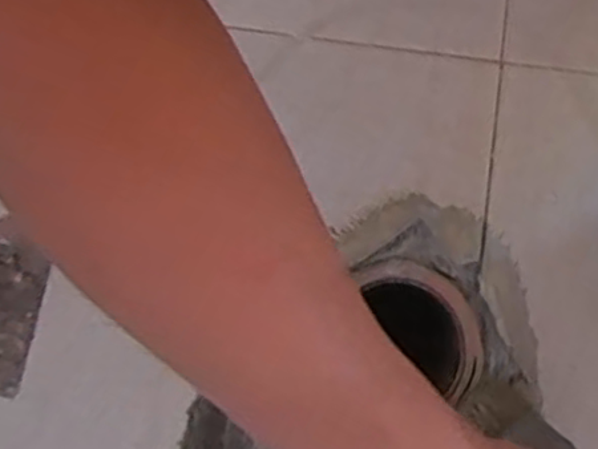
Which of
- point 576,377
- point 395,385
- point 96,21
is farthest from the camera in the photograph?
point 576,377

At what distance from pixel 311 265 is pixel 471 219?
24.7 cm

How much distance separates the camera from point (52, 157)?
0.249 meters

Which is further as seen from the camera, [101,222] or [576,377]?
[576,377]

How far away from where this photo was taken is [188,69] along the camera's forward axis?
0.253m

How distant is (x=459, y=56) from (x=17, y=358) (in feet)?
1.114

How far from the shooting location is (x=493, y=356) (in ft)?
1.603

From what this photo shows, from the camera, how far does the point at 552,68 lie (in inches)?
19.08

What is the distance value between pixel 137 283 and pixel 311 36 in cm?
30.3

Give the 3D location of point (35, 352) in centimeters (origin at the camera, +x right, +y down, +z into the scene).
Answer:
(-15.7, 7.4, 52.2)

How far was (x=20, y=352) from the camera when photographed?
1.742ft

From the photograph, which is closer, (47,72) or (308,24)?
(47,72)

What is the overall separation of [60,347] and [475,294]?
259 mm

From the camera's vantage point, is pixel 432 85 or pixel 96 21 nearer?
pixel 96 21

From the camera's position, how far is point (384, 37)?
50.7 centimetres

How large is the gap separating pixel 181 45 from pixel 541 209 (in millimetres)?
305

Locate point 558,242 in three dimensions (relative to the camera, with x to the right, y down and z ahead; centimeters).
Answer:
(16.8, 1.2, 47.5)

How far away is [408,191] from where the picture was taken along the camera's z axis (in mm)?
497

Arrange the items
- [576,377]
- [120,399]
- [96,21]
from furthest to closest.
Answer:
1. [120,399]
2. [576,377]
3. [96,21]

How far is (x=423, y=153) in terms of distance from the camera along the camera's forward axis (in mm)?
498

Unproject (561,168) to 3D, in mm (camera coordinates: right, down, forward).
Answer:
(173, -36, 478)

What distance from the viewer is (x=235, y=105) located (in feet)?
0.861

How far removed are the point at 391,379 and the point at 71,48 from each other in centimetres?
15.0
